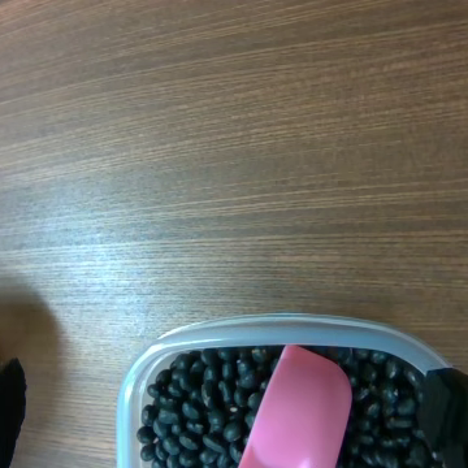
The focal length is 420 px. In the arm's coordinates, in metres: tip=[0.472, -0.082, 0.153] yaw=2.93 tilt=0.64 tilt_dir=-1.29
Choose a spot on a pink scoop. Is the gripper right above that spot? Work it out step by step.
Pink scoop: at (295, 437)
Spot straight below the gripper: (302, 340)
Gap right in the picture: about -0.001 m
Gap up in the picture: about -0.037 m
Picture right, in the arm's axes = (cos(yaw), sin(yaw)) = (cos(2.93), sin(2.93)) = (-0.978, 0.210)
Picture up, in the arm's axes = (-sin(yaw), cos(yaw)) = (-0.210, -0.978)
Move = gap right * picture right + gap up * picture up = -0.001 * (-0.978, 0.210) + (-0.037) * (-0.210, -0.978) = (0.009, 0.036) m
Target = tip + move = (0.472, -0.082) + (0.009, 0.036) = (0.481, -0.046) m
Length of the move = sqrt(0.009^2 + 0.036^2) = 0.037 m
Lined up (within 0.02 m)? 0.037 >= 0.02, so no
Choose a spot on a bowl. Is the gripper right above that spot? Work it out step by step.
Bowl: at (273, 329)
Spot straight below the gripper: (302, 340)
Gap right in the picture: about -0.013 m
Gap up in the picture: about 0.003 m
Picture right, in the arm's axes = (cos(yaw), sin(yaw)) = (cos(2.93), sin(2.93)) = (-0.978, 0.210)
Picture up, in the arm's axes = (-sin(yaw), cos(yaw)) = (-0.210, -0.978)
Move = gap right * picture right + gap up * picture up = -0.013 * (-0.978, 0.210) + 0.003 * (-0.210, -0.978) = (0.012, -0.006) m
Target = tip + move = (0.472, -0.082) + (0.012, -0.006) = (0.484, -0.088) m
Length of the move = sqrt(0.012^2 + (-0.006)^2) = 0.013 m
Lined up (within 0.02 m)? 0.013 < 0.02, so yes
